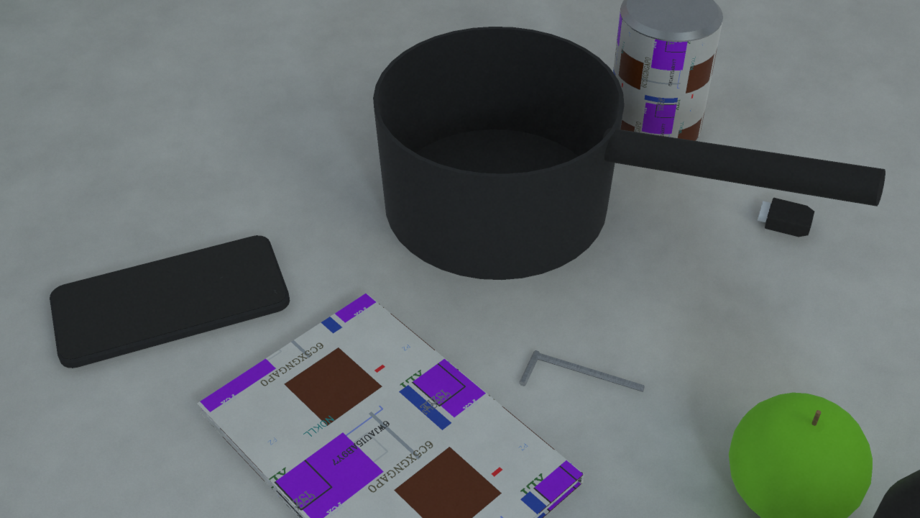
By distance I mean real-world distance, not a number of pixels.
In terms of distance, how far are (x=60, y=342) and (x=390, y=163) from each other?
242 millimetres

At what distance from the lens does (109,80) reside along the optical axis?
0.884 meters

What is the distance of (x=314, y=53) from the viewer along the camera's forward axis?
0.910m

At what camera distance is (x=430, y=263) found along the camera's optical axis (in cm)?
72.4

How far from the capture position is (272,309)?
689 millimetres

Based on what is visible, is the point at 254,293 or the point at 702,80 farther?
the point at 702,80

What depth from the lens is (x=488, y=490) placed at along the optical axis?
0.585 meters

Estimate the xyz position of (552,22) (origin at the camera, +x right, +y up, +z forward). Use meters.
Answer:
(0.084, 0.214, 0.942)

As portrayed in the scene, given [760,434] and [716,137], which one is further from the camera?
[716,137]

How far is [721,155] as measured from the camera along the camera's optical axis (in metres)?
0.640

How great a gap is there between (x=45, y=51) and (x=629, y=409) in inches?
24.05

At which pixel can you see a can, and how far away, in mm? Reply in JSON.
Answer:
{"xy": [666, 64], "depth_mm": 746}

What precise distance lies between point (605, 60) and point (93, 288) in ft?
1.525

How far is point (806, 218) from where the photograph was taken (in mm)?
738

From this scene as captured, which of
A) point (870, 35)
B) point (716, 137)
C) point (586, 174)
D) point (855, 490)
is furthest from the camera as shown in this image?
point (870, 35)

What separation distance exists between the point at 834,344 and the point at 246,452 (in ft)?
1.238

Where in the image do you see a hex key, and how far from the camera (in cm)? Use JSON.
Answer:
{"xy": [577, 368], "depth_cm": 65.5}

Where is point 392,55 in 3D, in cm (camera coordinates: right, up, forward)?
(-5.9, 17.7, 90.7)

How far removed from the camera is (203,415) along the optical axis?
634 millimetres
